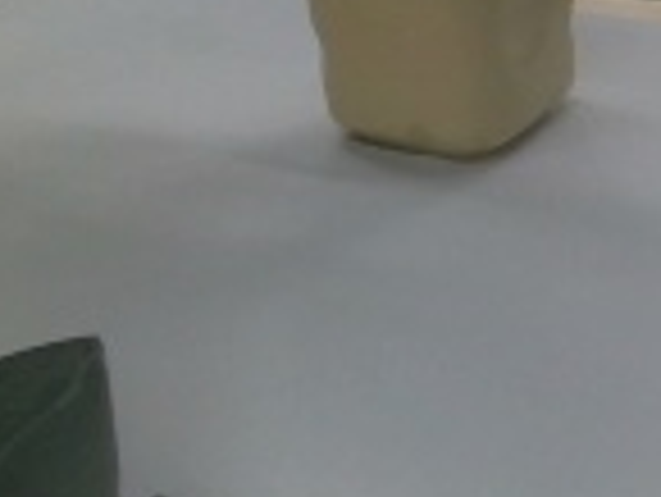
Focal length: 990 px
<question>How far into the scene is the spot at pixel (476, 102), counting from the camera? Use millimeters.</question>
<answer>approx. 349 millimeters</answer>
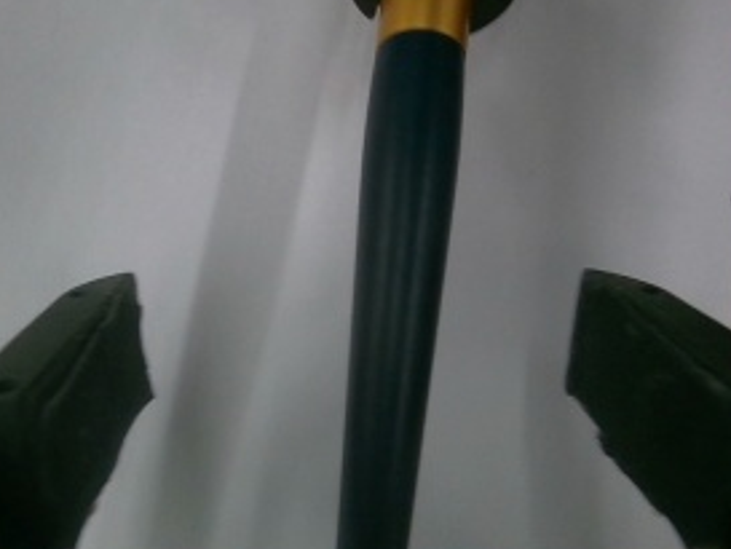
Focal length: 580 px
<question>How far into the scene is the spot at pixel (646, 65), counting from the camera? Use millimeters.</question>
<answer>approx. 174 millimeters</answer>
